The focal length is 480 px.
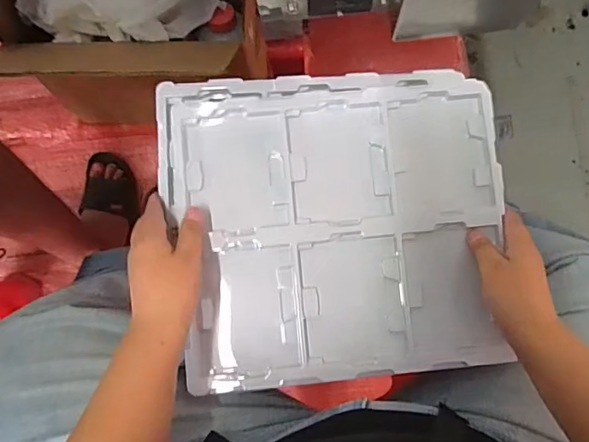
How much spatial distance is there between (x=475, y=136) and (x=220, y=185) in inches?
10.29

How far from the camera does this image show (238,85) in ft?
1.66

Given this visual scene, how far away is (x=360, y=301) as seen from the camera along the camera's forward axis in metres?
0.47

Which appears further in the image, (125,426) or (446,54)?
(446,54)

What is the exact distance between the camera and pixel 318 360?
46.1 cm

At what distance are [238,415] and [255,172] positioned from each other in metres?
0.24

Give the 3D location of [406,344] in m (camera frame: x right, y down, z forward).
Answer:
(0.108, 0.118, 0.454)

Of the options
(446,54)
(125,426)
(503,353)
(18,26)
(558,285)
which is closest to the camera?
(125,426)

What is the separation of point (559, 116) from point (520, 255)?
0.79 meters

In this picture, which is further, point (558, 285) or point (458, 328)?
point (558, 285)

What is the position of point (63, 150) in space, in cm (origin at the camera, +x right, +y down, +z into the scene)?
(-47.4, -14.5, 105.1)

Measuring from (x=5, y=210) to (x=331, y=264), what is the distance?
574mm

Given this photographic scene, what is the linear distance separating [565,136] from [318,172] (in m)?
0.82

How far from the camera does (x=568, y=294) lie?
0.51 meters

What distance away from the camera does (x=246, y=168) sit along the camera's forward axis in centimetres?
49.1

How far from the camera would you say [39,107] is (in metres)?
1.04

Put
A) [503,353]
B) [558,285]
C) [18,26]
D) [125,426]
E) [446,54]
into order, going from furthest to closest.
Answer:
[446,54] → [18,26] → [558,285] → [503,353] → [125,426]

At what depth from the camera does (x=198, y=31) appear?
800mm

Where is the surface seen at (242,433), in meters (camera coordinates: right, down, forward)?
(-0.045, 0.189, 0.432)

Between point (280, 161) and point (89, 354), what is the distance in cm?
26.4

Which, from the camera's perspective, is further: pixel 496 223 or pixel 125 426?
pixel 496 223

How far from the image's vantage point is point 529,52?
42.03 inches

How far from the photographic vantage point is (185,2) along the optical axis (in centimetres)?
76.4
